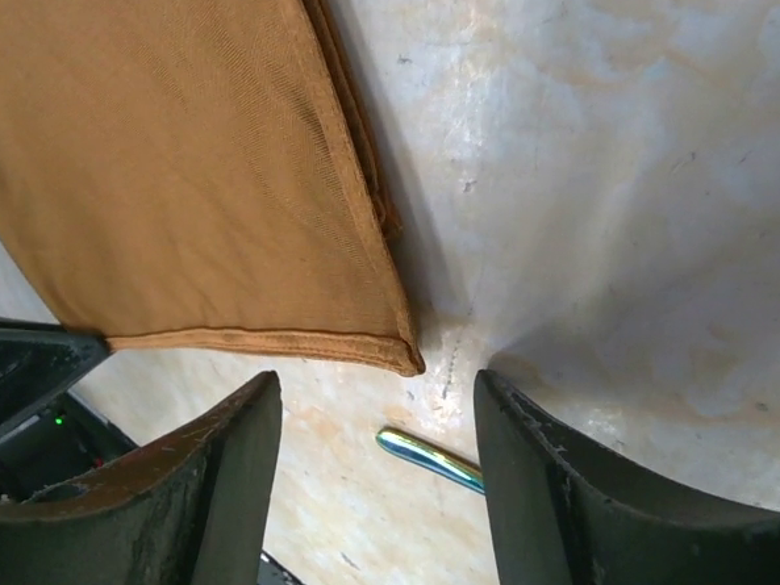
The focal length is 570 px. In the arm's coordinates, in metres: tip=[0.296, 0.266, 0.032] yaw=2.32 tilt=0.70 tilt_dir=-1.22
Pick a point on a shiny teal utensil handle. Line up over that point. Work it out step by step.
Shiny teal utensil handle: pixel (411, 448)
Where the gripper would land: (404, 358)
Offset right in the image ≈ -0.001 m
Offset up in the image ≈ -0.043 m
Image right, in the arm's axes = (cos(yaw), sin(yaw)) = (cos(2.32), sin(2.32)) = (-0.681, 0.732)
Image up, in the arm's axes = (-sin(yaw), cos(yaw)) = (-0.732, -0.681)
Move = offset right * image right + offset up * image up = -0.001 * (-0.681, 0.732) + (-0.043) * (-0.732, -0.681) = (0.032, 0.029) m
New position = tip + move = (0.296, 0.266) + (0.032, 0.029) = (0.328, 0.295) m
Distance to move = sqrt(0.032^2 + 0.029^2) = 0.043 m
Lined up before the move (within 0.02 m)? 0.043 >= 0.02, so no
